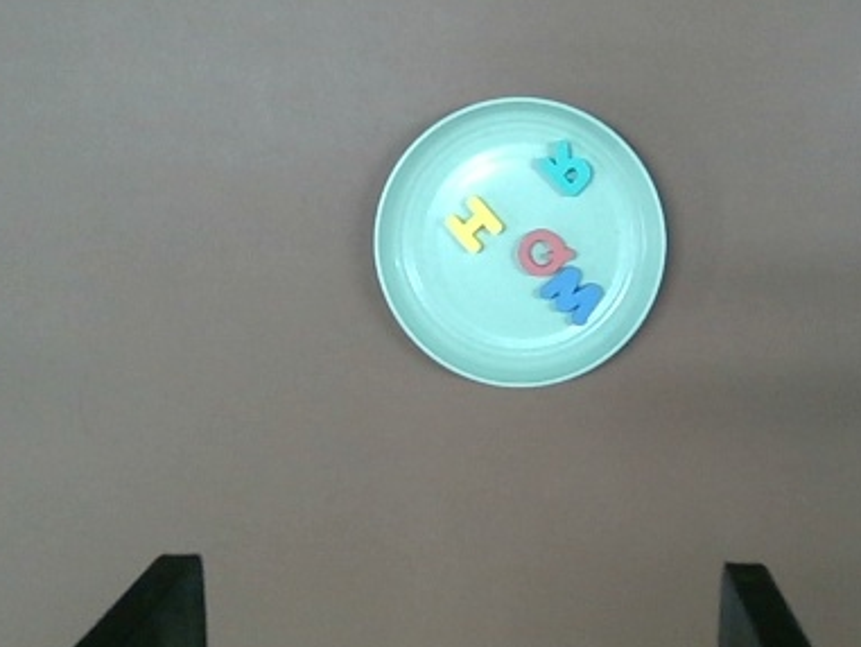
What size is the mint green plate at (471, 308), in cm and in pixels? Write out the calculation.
Real size ≈ 19.9 cm
Opposite edges: (376, 242), (665, 242)
Size in pixels = 665 − 376 = 289 px
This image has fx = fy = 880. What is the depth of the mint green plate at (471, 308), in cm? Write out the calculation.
Depth = focal length × real size / size in pixels = 880 × 19.9 / 289 = 60.6 cm
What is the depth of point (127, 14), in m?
0.610
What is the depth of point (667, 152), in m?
0.614
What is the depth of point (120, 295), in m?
0.638
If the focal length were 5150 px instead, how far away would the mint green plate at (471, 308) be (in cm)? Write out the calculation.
Depth = focal length × real size / size in pixels = 5150 × 19.9 / 289 = 354.6 cm
